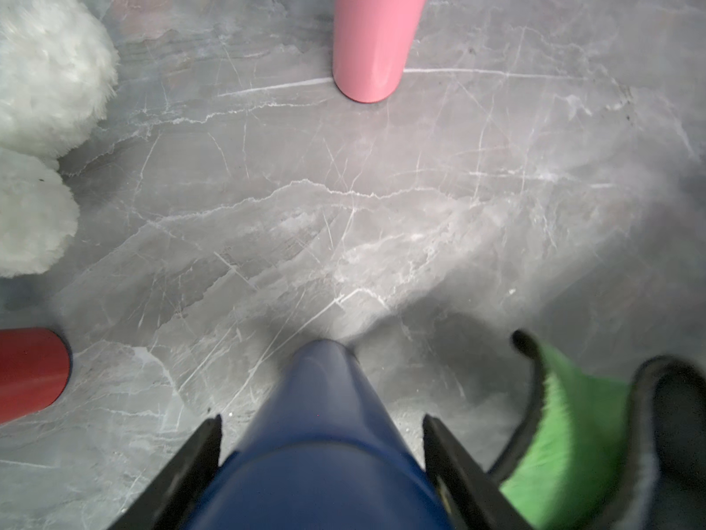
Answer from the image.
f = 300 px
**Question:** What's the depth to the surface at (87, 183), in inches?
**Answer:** 9.6 in

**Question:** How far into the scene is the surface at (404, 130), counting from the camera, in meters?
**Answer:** 0.272 m

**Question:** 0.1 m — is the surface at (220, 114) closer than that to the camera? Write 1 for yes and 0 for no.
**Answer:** 0

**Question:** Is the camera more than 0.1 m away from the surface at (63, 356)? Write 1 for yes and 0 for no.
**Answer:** 1

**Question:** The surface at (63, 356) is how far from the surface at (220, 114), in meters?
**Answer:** 0.234 m

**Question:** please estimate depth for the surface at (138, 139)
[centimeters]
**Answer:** 25.3 cm

